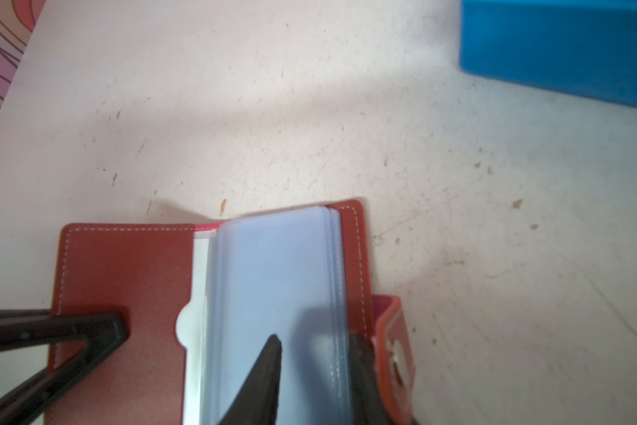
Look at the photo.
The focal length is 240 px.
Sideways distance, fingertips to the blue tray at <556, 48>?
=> Roughly 0.083 m to the right.
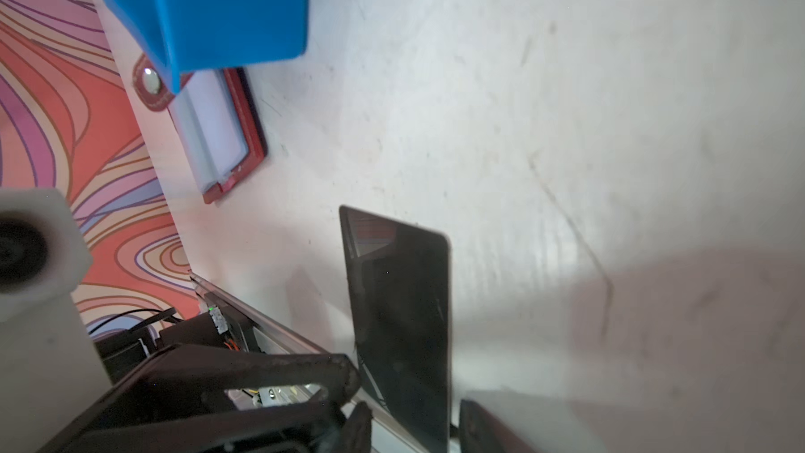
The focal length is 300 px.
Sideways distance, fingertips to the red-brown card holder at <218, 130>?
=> Roughly 0.107 m to the left.
